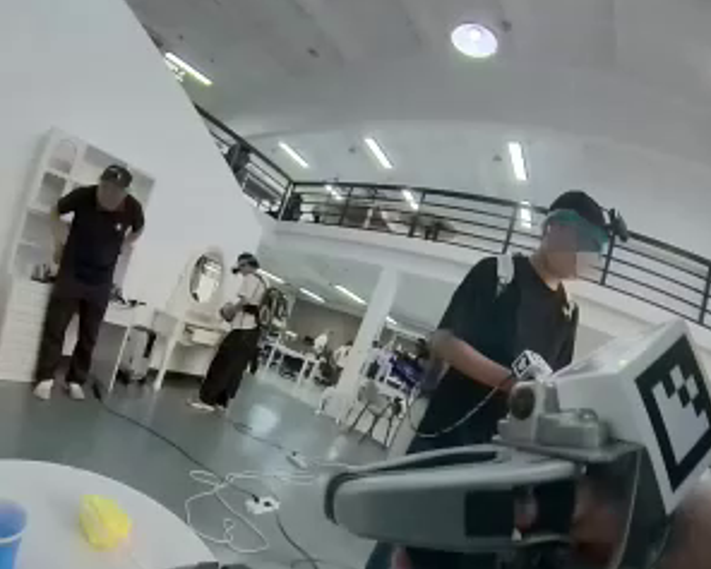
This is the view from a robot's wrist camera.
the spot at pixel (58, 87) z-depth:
212.4cm.
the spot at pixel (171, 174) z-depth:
316.0cm.
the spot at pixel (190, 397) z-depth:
311.7cm.
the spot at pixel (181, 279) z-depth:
344.3cm.
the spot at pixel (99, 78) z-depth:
239.5cm.
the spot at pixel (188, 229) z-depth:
344.7cm.
